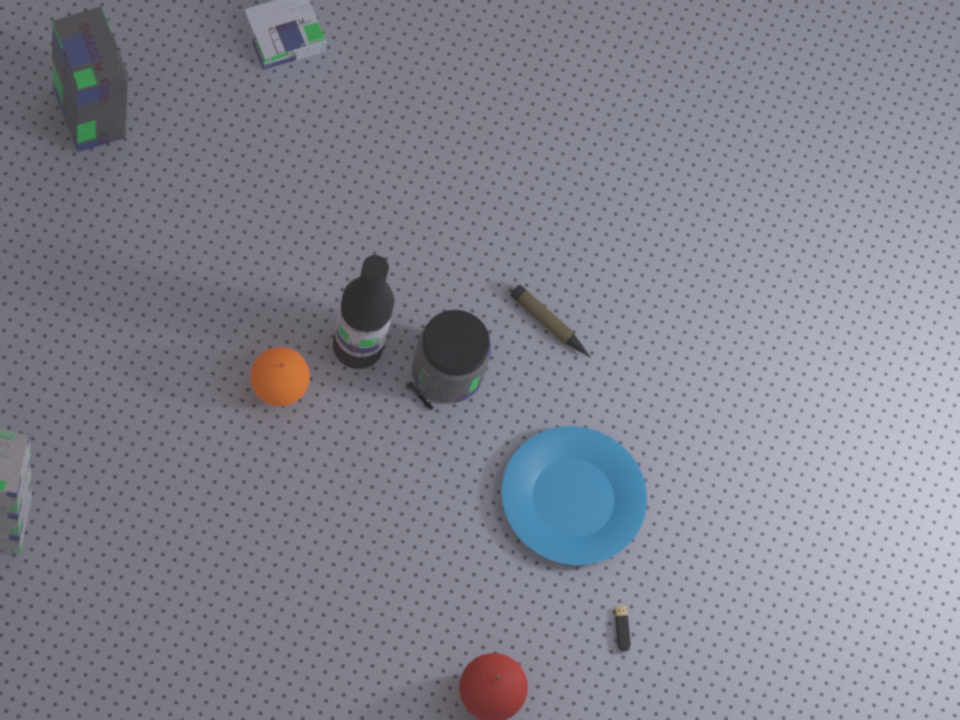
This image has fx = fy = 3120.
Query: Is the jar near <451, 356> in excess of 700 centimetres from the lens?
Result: No
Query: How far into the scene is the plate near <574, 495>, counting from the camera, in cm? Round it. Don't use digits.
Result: Three hundred sixty-three centimetres
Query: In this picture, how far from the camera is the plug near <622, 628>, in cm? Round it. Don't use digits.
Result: Three hundred fifty-seven centimetres
